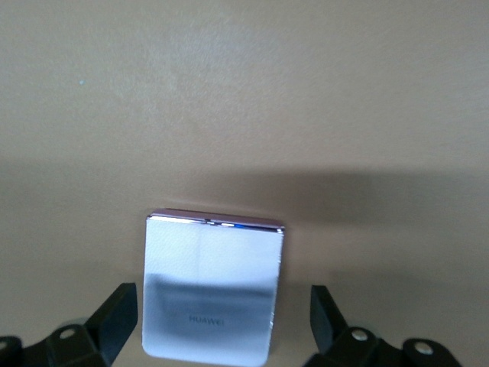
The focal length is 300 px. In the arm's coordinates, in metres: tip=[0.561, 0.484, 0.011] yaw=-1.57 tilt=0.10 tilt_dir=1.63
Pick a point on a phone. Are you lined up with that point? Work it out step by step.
Phone: pixel (211, 287)
Where the gripper would land: (227, 291)
Gap right in the picture ≈ -0.009 m
Gap up in the picture ≈ 0.002 m
Picture right, in the arm's axes = (cos(yaw), sin(yaw)) = (cos(-1.57), sin(-1.57)) = (0.001, -1.000)
Picture up, in the arm's axes = (-sin(yaw), cos(yaw)) = (1.000, 0.001)
Move = gap right × picture right + gap up × picture up = -0.009 × (0.001, -1.000) + 0.002 × (1.000, 0.001) = (0.002, 0.009) m
Goal = tip + move = (0.561, 0.484) + (0.002, 0.009) = (0.563, 0.493) m
Distance to move = √(0.002² + 0.009²) = 0.009 m
Lined up (within 0.02 m)? 0.009 < 0.02, so yes
